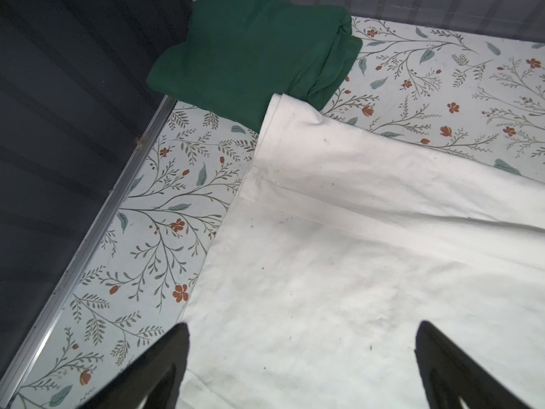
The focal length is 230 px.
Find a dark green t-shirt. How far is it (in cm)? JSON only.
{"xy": [250, 60], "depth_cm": 30.6}
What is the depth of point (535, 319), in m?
0.230
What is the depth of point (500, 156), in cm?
29.2
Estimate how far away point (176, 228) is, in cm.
28.3
